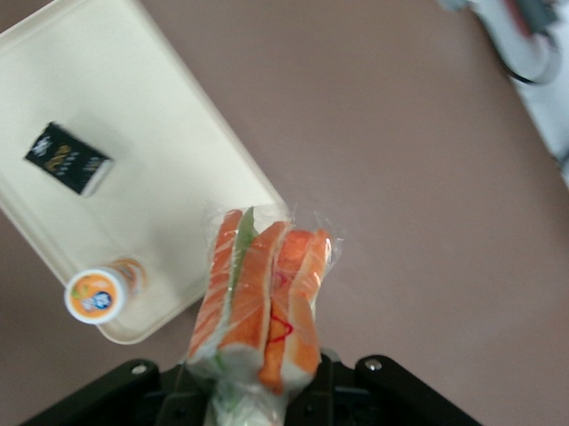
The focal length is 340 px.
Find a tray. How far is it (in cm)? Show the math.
Pixel: (90, 66)
Endpoints: (16, 227), (203, 92)
Apparent size = sqrt((203 - 16)^2 + (227 - 92)^2) = 231 px
Actual size ≈ 27.3 cm
Depth = focal length * actual size / apparent size = 340 * 27.3 / 231 = 40.2 cm
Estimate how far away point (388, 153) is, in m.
0.449
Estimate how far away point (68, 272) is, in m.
0.407
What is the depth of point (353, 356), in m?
0.447
